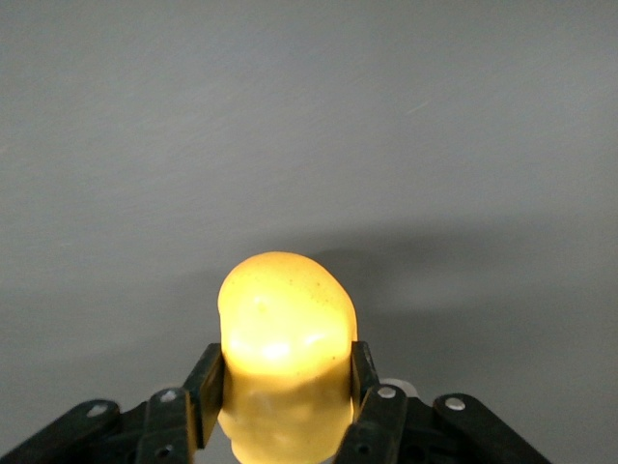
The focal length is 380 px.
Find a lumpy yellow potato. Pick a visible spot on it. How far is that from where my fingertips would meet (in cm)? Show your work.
Where the fingertips would meet: at (288, 377), depth ≈ 16.4 cm
Lumpy yellow potato: at (288, 318), depth ≈ 13.5 cm
Forward = object depth − fingertip depth = 13.5 − 16.4 = -2.9 cm
Right of the fingertips ≈ 0.2 cm
Down from the fingertips ≈ -3.3 cm
Straight-line distance = √(forward² + right² + down²) = √((-2.9)² + 0.2² + (-3.3)²) = 4.4 cm
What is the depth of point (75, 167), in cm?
21.0
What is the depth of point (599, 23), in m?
0.211
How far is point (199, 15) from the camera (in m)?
0.203
